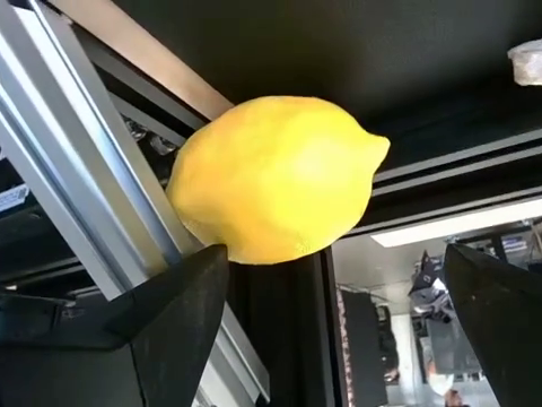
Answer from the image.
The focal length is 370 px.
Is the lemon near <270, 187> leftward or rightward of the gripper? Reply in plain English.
The lemon near <270, 187>? left.

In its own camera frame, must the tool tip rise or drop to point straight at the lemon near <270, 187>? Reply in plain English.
I'd say up.

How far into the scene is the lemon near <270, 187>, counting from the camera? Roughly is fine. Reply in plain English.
Somewhere near 10 centimetres.

